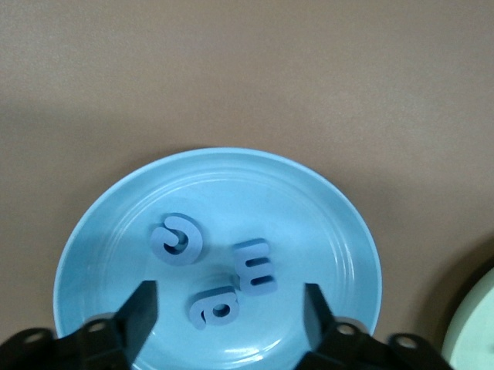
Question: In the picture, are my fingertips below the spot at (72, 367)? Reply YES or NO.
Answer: NO.

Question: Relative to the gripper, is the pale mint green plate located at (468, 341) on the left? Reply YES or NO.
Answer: NO.

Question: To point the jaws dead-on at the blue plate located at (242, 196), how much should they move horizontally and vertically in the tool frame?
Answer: Right 0.6 cm, up 5.5 cm.

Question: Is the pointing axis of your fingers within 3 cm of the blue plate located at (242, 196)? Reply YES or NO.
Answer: NO.

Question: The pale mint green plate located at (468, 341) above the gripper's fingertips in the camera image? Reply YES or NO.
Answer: NO.

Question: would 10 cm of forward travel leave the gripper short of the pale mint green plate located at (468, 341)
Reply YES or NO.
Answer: NO.

